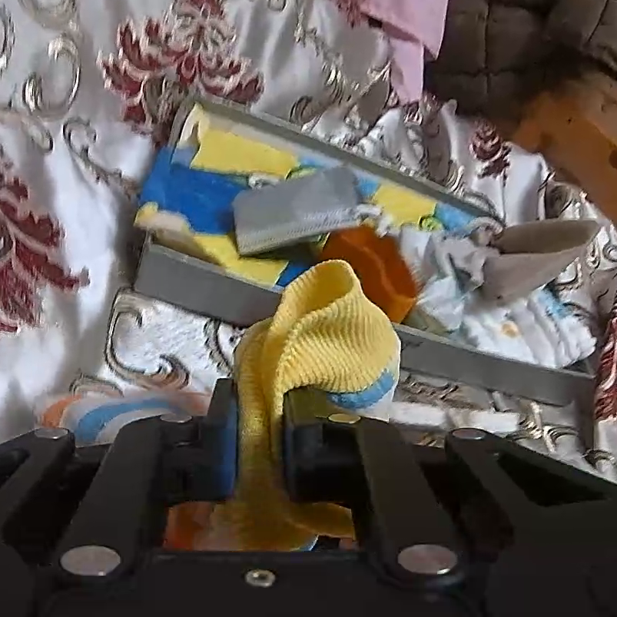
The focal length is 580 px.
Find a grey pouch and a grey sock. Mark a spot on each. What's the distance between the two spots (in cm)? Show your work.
Grey pouch: at (300, 208), depth ≈ 39.3 cm
Grey sock: at (523, 254), depth ≈ 46.1 cm
Offset across the image ≈ 20.2 cm
Depth offset = 46.1 - 39.3 = 6.8 cm
Straight-line distance = √(offset across the image² + depth offset²) = √(20.2² + 6.8²) = 21.3 cm
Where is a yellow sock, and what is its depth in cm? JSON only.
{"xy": [316, 327], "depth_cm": 14.3}
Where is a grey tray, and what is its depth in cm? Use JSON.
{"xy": [193, 285], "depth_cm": 33.0}
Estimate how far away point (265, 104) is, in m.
0.555
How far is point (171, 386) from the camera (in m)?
0.293
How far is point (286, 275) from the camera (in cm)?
40.7
